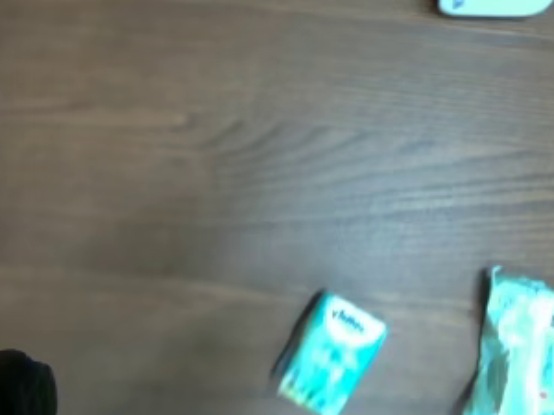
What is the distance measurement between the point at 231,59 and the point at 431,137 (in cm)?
16.3

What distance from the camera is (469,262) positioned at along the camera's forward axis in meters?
0.442

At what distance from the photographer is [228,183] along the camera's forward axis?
1.463ft

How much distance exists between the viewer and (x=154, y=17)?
1.498 feet

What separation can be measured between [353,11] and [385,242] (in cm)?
18.1

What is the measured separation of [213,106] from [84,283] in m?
0.156

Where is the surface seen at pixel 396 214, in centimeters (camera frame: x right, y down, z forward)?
(9.0, 0.5, 44.4)

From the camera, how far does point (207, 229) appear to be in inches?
17.45

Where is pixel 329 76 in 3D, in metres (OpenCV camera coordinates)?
(0.041, -0.100, 0.453)

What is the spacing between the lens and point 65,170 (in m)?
0.446

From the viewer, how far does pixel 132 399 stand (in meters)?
0.434

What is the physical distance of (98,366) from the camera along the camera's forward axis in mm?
435

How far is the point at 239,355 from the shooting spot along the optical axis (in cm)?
43.6

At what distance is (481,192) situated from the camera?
446mm

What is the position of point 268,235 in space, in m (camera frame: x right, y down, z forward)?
(-0.005, 0.020, 0.443)

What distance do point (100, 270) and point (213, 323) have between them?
88 millimetres

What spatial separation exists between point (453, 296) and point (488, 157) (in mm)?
109

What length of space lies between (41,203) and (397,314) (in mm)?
268
